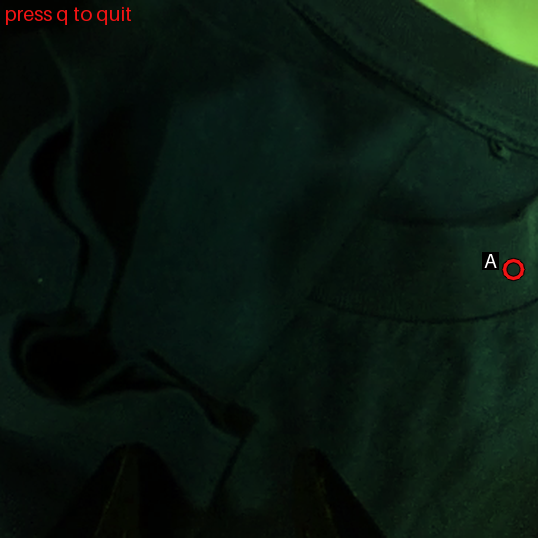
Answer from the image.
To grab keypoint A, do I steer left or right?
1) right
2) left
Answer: 1
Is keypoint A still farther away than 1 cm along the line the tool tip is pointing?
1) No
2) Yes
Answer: 2
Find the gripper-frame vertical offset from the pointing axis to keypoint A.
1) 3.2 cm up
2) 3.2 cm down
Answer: 1
